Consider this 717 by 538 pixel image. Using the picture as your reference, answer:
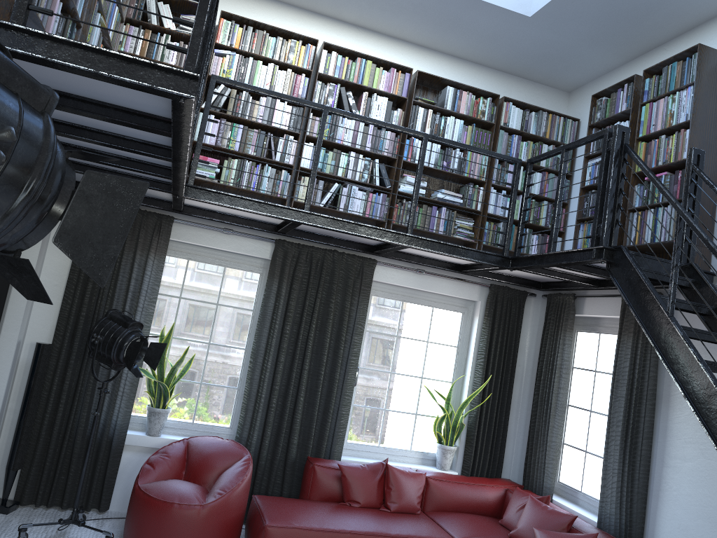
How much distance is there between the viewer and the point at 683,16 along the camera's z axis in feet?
15.7

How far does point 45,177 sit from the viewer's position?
98 centimetres

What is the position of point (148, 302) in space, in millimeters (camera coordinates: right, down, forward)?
(-1692, 475, 5006)

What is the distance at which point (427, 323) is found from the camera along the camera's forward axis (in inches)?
235

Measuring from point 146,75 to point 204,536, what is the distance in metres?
3.24

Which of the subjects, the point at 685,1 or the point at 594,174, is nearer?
the point at 685,1

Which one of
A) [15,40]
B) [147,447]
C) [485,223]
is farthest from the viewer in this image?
[485,223]

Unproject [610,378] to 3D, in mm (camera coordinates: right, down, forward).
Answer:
(2124, 1132, 5222)

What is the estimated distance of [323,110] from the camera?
15.5ft

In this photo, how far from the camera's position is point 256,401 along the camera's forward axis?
5.20 metres

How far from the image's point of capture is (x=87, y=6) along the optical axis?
3.36m

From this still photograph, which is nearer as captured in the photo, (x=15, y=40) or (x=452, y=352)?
(x=15, y=40)

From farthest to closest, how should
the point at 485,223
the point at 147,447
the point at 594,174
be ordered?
the point at 485,223
the point at 594,174
the point at 147,447

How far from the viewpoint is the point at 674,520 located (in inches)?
163

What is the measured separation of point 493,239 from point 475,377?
1312 mm

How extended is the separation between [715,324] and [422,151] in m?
2.36

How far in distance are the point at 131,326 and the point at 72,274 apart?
95cm

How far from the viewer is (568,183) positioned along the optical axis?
607 cm

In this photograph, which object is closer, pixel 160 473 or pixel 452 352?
pixel 160 473

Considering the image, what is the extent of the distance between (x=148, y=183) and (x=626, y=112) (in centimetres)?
481

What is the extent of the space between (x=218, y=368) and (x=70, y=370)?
3.83 ft

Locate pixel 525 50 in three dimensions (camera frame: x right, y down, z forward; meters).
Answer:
(1.55, -1.80, 5.75)

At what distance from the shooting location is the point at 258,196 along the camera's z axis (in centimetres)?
531
